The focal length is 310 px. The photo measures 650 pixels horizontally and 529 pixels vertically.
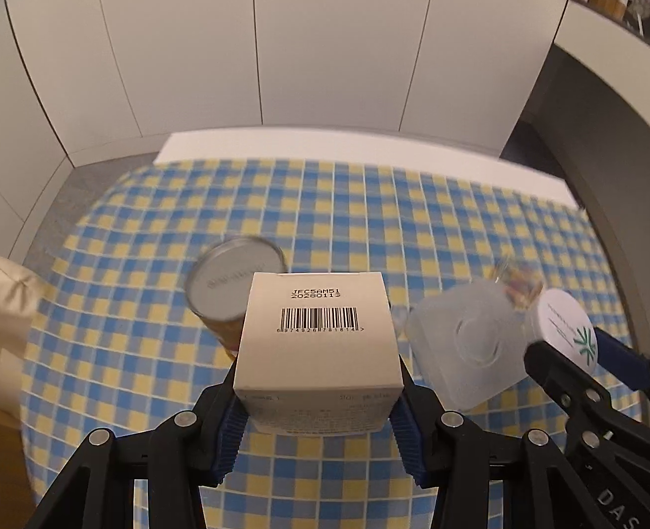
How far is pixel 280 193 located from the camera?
0.28 m

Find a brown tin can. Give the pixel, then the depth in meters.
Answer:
[229, 291], 0.156 meters

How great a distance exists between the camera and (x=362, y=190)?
28.3 centimetres

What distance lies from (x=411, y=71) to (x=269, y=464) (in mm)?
997

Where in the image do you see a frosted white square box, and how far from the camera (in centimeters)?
[468,340], 16.8 centimeters

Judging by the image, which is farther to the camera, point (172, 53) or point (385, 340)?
point (172, 53)

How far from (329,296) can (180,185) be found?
0.794 feet

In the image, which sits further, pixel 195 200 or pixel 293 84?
pixel 293 84

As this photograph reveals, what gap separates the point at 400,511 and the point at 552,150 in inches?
70.98

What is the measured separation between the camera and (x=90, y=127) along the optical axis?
2.717ft

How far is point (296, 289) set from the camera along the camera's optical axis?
107 mm

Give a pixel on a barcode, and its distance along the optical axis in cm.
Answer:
[319, 319], 9.9 cm

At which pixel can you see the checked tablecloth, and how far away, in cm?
[319,206], 26.9 cm

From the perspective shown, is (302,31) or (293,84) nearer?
(302,31)

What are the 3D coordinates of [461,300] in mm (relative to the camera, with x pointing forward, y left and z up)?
(182, -88, -22)

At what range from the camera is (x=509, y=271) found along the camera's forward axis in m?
0.25

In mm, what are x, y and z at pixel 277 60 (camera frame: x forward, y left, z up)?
(751, 135, 605)

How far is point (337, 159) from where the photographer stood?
0.31m

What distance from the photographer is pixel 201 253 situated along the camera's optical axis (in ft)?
0.78

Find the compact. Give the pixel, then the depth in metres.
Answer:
(562,323), 0.128 metres

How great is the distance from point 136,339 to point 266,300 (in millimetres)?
157

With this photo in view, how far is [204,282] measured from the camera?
15.8 cm
